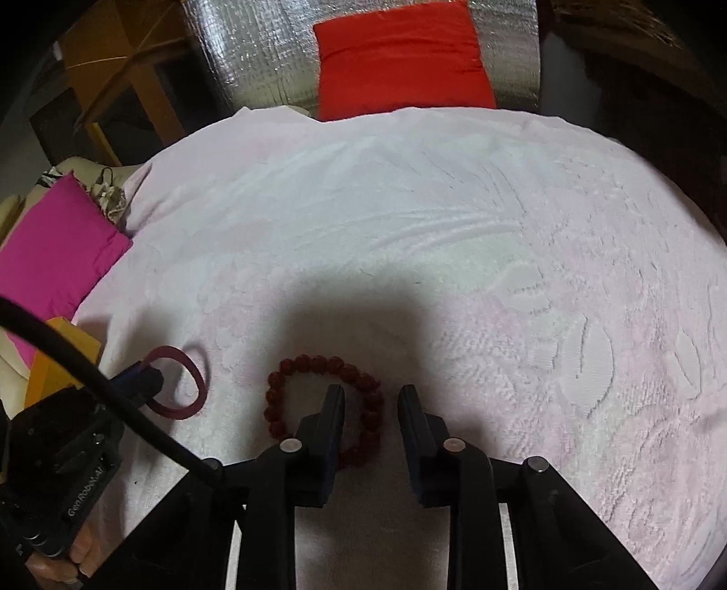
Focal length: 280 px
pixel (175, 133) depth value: 56.1cm
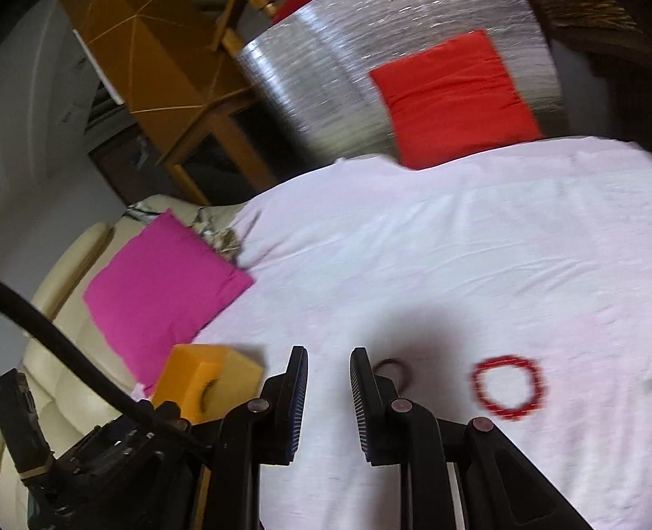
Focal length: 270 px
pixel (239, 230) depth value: 67.1cm
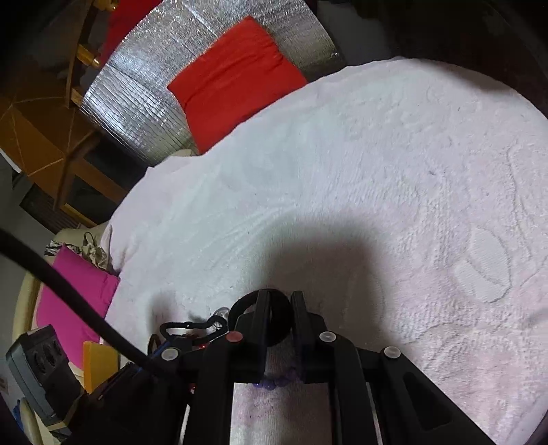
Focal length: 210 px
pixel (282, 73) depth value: 45.9cm
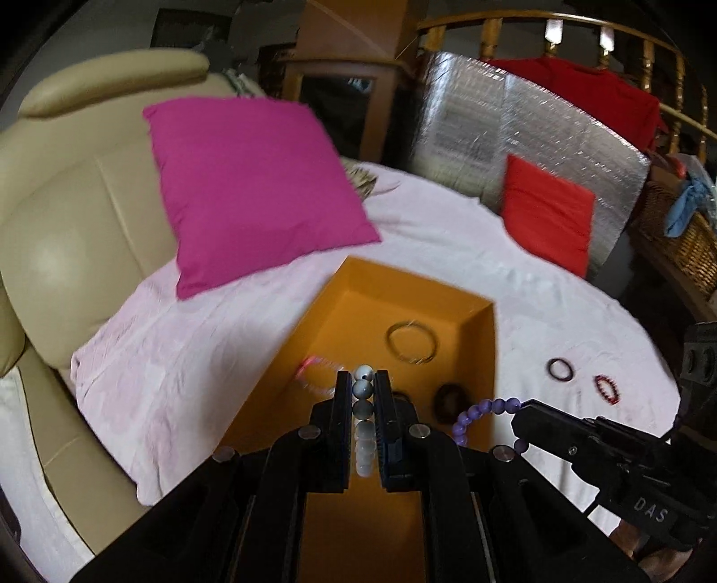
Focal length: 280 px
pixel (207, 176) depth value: 31.6cm
